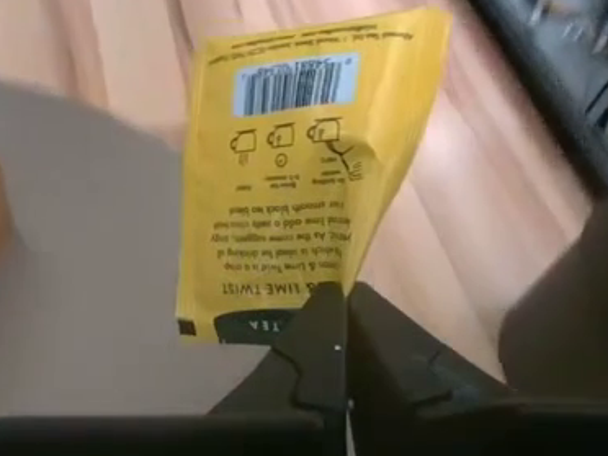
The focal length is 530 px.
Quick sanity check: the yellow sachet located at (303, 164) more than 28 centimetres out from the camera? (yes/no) no
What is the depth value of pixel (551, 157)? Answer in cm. 36.5 centimetres
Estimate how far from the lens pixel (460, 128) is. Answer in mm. 349 millimetres
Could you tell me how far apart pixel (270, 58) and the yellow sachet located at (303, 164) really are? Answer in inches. 1.1 inches
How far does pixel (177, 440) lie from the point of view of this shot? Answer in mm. 35 millimetres
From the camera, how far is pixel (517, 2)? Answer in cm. 230.1 centimetres
